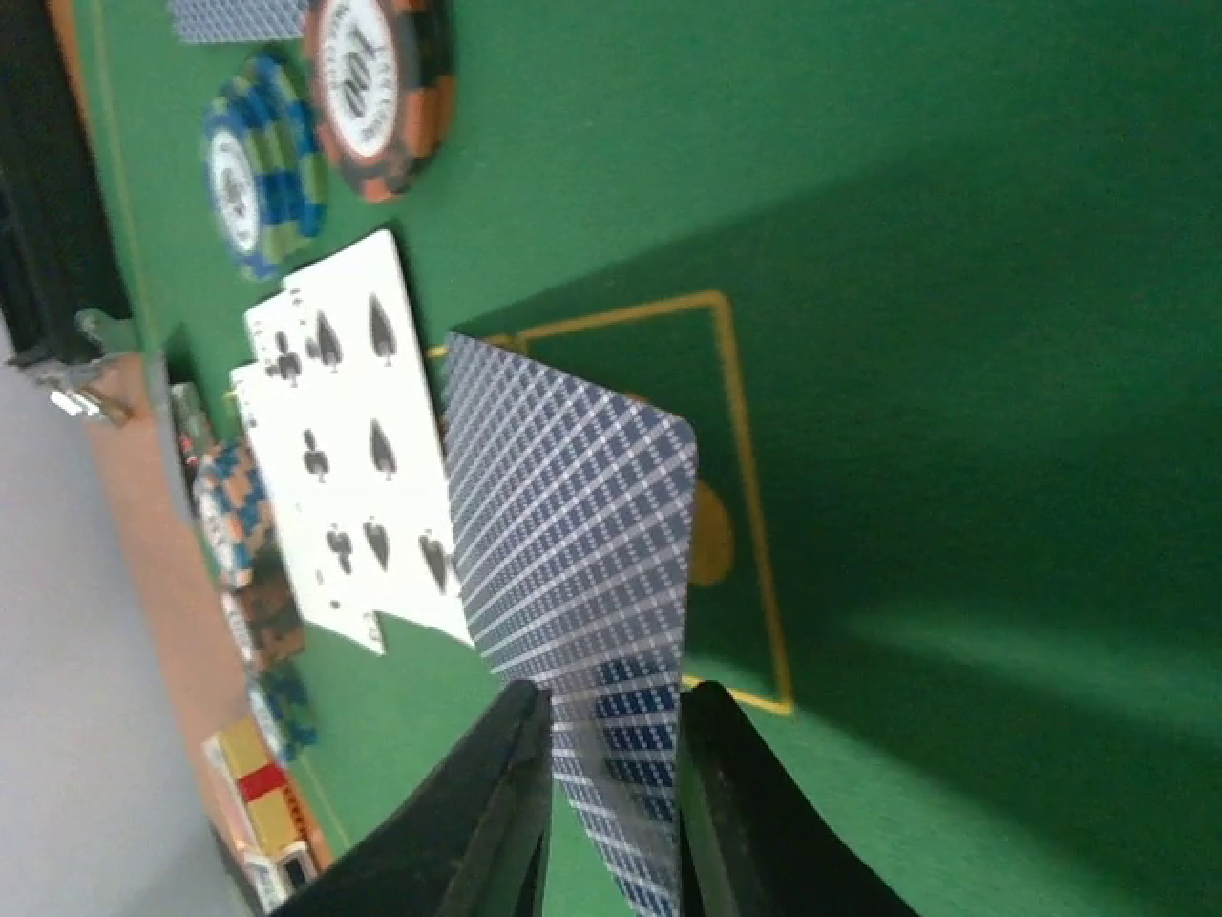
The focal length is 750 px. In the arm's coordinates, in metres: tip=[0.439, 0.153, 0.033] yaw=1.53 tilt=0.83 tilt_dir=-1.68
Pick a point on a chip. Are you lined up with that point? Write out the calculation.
Chip: at (243, 182)
Going straight down, the gripper lands at: (620, 722)
Error right in the image ≈ -0.128 m
Error up in the image ≈ 0.060 m
Image right, in the arm's axes = (cos(yaw), sin(yaw)) = (cos(1.53), sin(1.53)) = (0.041, 0.999)
Image up, in the arm's axes = (-sin(yaw), cos(yaw)) = (-0.999, 0.041)
Move = error right * image right + error up * image up = -0.128 * (0.041, 0.999) + 0.060 * (-0.999, 0.041) = (-0.065, -0.125) m
New position = tip + move = (0.439, 0.153) + (-0.065, -0.125) = (0.374, 0.028) m
Length of the move = sqrt((-0.065)^2 + (-0.125)^2) = 0.141 m
Lined up (within 0.02 m)? 0.141 >= 0.02, so no
